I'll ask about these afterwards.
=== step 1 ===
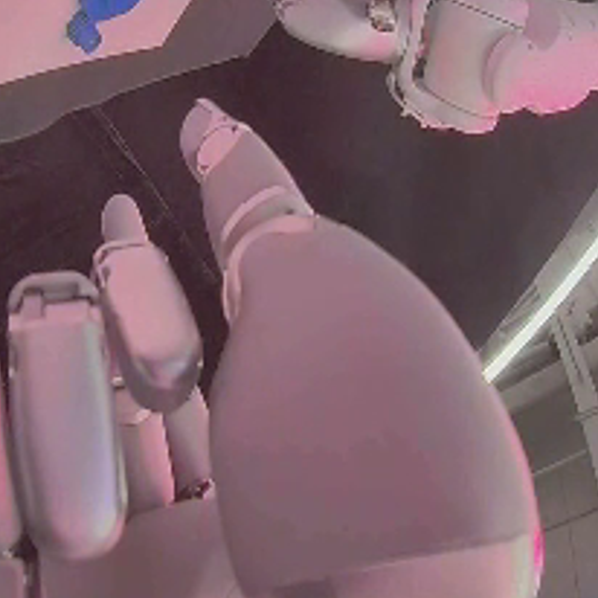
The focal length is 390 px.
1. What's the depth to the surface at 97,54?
0.289 m
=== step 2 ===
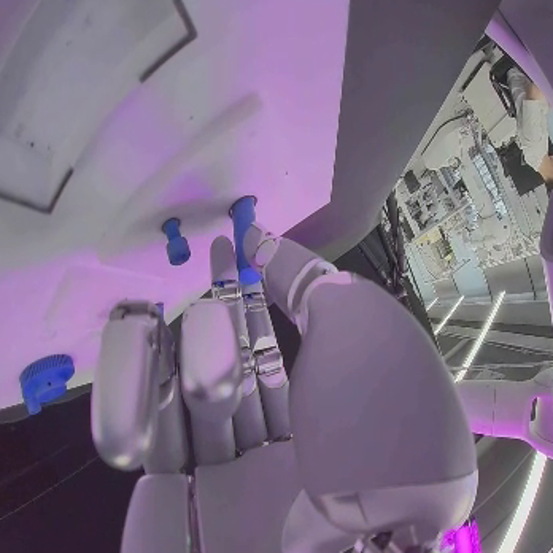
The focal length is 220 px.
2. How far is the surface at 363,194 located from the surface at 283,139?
0.209 m
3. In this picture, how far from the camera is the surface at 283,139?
0.126 m
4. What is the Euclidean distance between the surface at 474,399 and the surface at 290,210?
0.449 m
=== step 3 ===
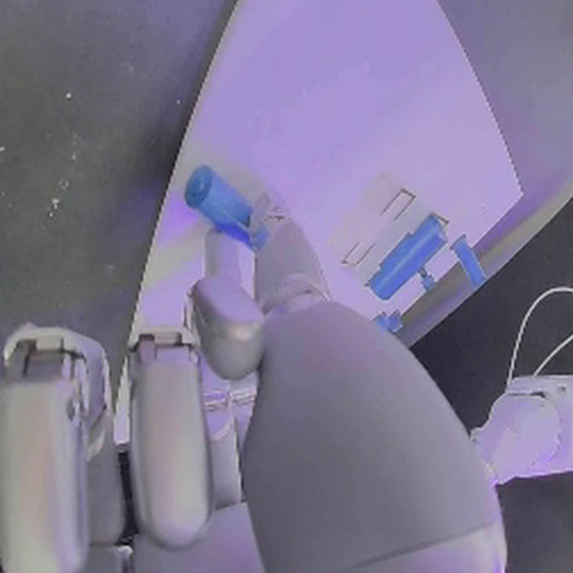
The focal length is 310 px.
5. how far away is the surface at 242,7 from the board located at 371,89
0.065 m
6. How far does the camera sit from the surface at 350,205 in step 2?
0.308 m
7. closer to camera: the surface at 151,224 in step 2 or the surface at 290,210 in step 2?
The surface at 151,224 in step 2
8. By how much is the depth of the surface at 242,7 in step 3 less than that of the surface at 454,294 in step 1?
1.091 m
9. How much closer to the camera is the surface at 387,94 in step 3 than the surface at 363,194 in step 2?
0.170 m
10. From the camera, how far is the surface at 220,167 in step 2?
0.116 m
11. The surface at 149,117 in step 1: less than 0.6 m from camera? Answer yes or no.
No
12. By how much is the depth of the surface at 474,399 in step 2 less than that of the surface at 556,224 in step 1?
0.762 m
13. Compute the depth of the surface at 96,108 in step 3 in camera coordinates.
0.079 m
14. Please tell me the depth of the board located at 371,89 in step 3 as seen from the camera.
0.119 m
